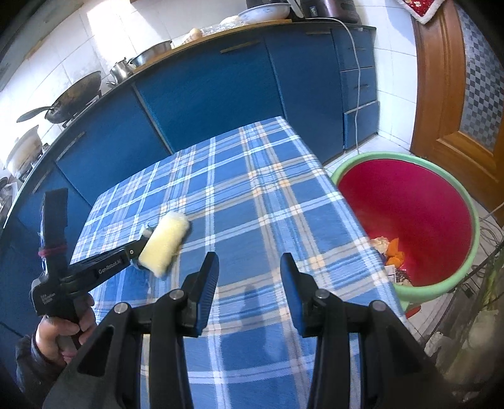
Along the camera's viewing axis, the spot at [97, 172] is 502 millimeters out.
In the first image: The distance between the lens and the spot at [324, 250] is 169 millimeters.
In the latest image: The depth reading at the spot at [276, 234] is 199 millimeters.
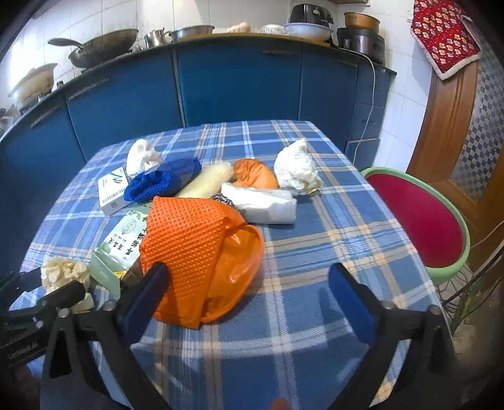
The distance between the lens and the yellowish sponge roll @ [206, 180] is 203 millimeters.
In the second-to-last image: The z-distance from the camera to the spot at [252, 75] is 562 millimeters.
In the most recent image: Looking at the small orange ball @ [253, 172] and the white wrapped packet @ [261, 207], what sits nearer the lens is the white wrapped packet.
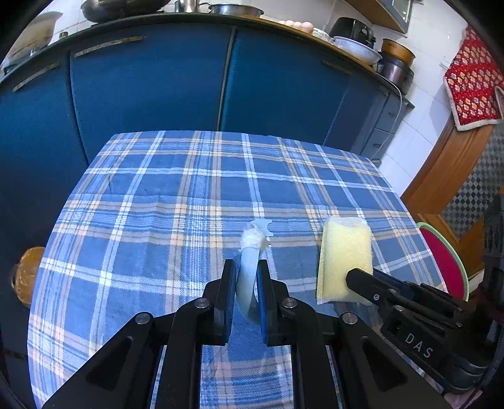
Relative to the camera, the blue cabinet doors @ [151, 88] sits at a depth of 330 millimeters.
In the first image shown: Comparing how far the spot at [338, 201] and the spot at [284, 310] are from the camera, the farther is the spot at [338, 201].
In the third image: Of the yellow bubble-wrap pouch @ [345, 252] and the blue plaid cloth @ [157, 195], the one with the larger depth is the blue plaid cloth.
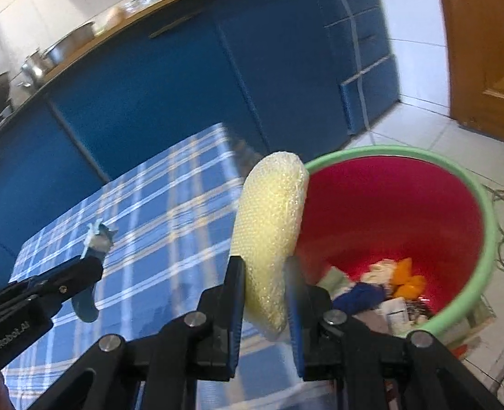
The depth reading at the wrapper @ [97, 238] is 177 millimeters.
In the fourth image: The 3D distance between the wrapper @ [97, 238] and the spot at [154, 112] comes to 580 millimeters.
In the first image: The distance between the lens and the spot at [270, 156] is 295 millimeters.
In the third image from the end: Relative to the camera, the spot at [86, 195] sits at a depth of 246 millimeters.
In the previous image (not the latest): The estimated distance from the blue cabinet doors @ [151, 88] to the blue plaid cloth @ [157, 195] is 311 millimeters.
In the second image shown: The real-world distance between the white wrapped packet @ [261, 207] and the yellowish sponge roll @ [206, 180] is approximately 71 millimeters.
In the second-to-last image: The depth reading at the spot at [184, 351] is 51 millimeters.
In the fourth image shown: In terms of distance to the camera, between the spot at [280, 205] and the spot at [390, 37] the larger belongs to the spot at [390, 37].
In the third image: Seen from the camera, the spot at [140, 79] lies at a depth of 300 millimeters.
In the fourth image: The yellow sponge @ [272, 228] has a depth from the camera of 127 millimeters.
